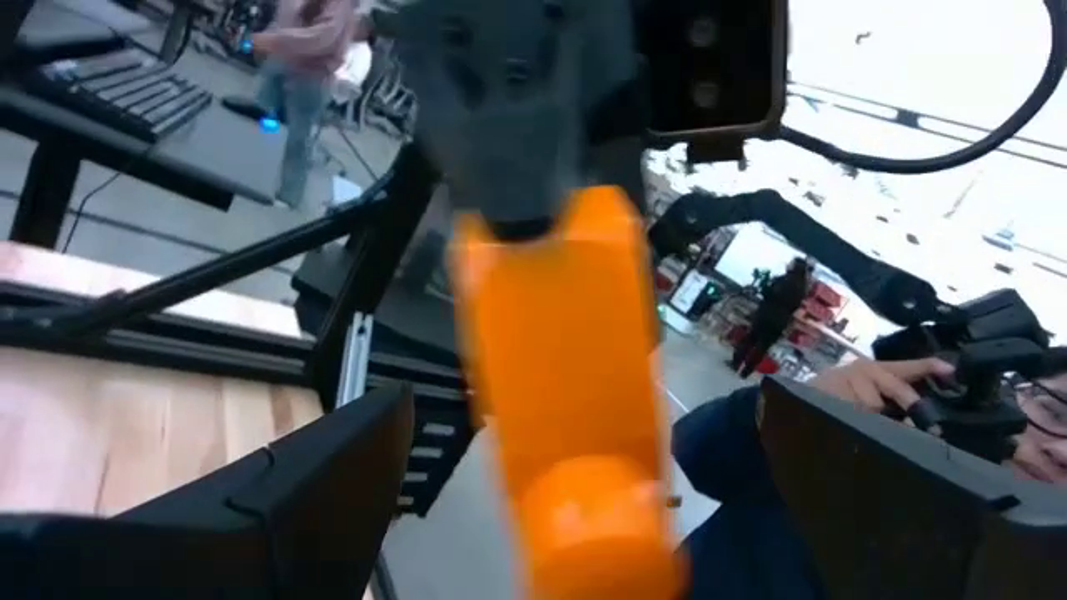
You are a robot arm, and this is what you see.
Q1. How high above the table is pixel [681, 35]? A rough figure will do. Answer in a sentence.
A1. Measured up from the table, pixel [681, 35] is at 42 cm.

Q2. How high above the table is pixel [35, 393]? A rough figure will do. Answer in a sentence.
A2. Pixel [35, 393] is 0 cm above the table.

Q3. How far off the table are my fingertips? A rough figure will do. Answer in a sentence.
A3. To bring its tips level with the table, the hand must descend 33 cm.

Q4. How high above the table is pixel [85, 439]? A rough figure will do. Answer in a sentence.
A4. Measured up from the table, pixel [85, 439] is at 0 cm.

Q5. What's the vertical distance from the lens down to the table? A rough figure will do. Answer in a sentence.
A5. The camera is 37 cm above the table.

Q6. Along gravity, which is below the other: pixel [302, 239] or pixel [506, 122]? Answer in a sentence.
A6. The one that's lower is pixel [302, 239].

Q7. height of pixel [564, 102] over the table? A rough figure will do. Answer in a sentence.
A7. Pixel [564, 102] is 38 cm above the table.

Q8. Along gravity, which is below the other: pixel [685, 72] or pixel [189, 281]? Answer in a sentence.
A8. The one that's lower is pixel [189, 281].

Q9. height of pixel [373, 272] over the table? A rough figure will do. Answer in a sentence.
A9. Pixel [373, 272] is 15 cm above the table.

